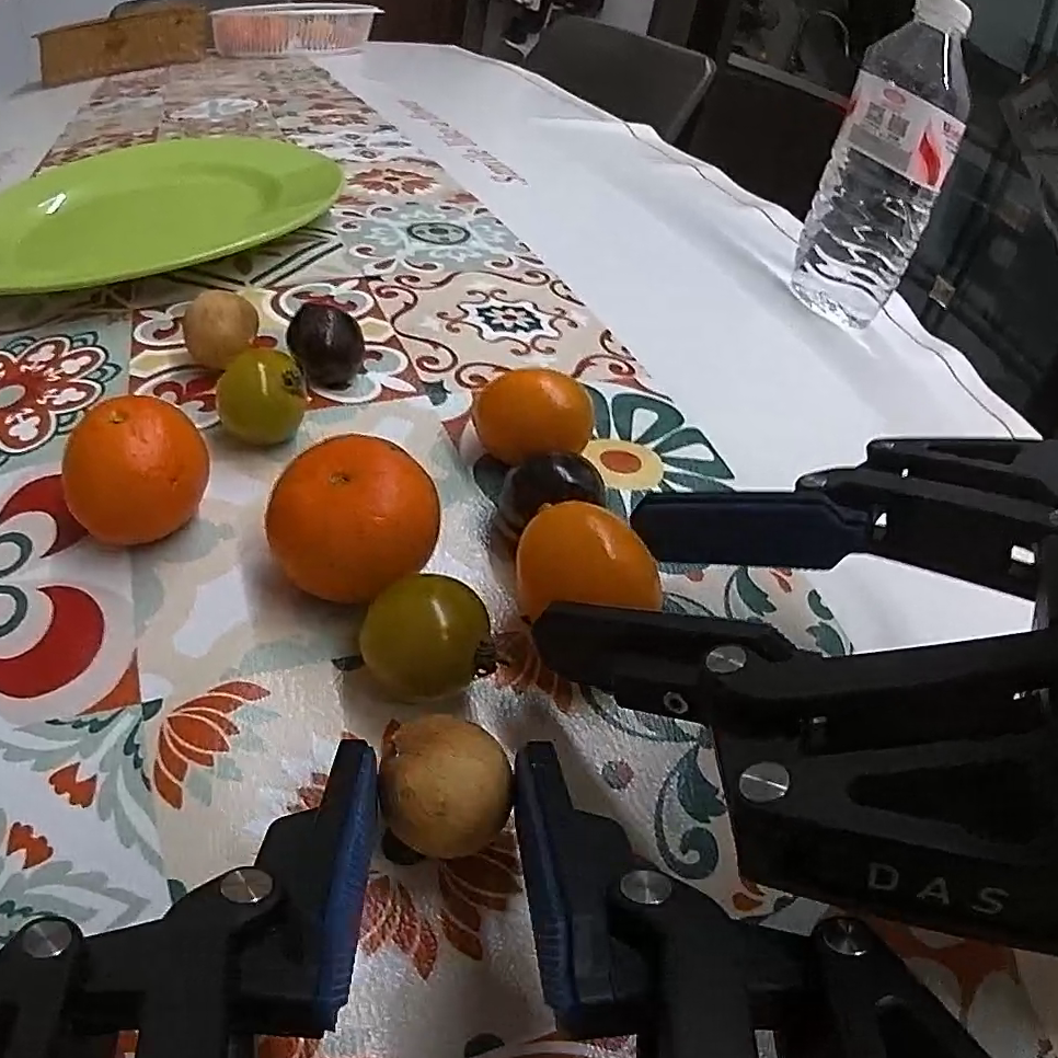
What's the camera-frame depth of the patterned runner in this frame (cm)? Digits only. 13.9
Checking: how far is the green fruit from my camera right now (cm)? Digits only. 13.6
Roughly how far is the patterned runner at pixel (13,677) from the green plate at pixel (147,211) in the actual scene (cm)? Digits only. 28.3
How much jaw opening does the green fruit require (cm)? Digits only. 2.8
